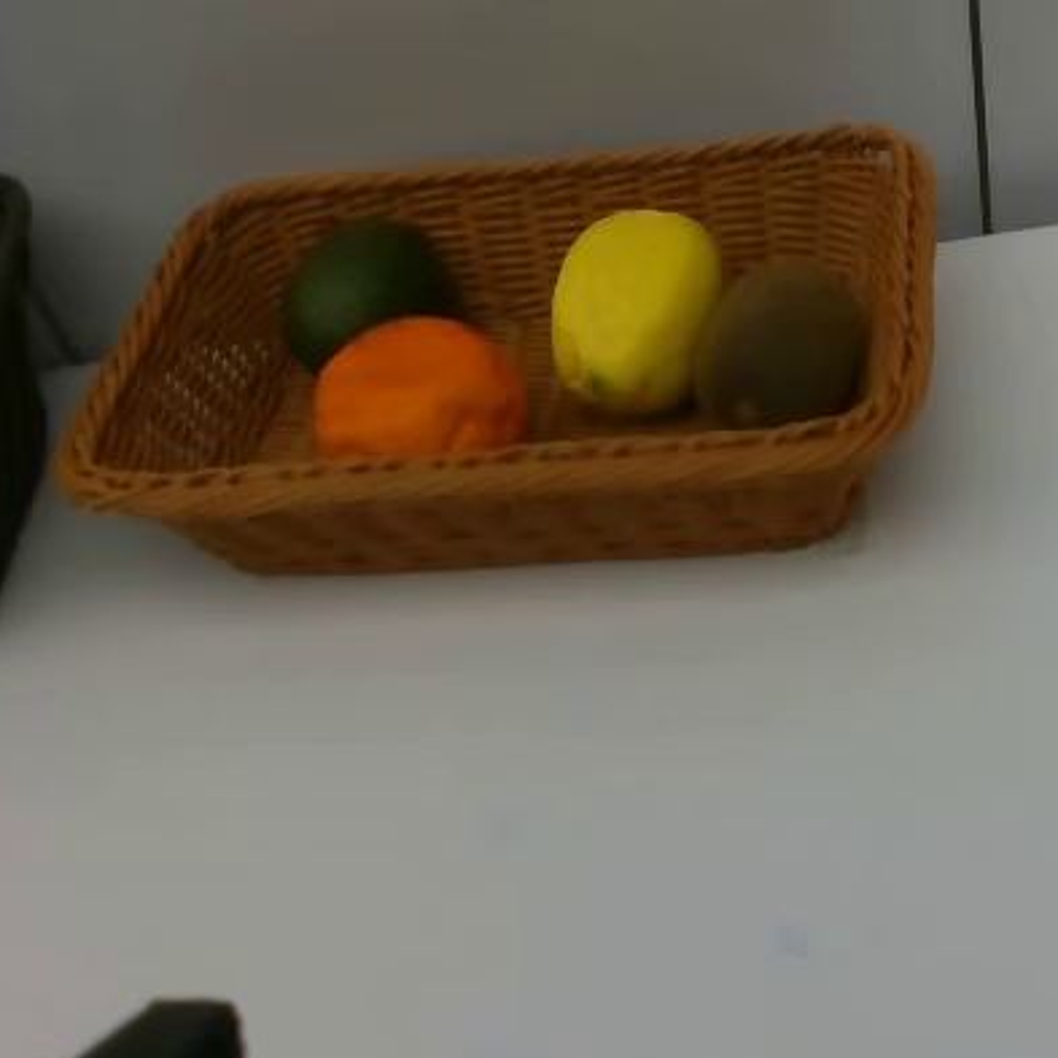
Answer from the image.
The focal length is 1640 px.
**Question:** Check the length of the tan basket @ (523,499). Roughly is fine.
**Answer:** 0.29 meters

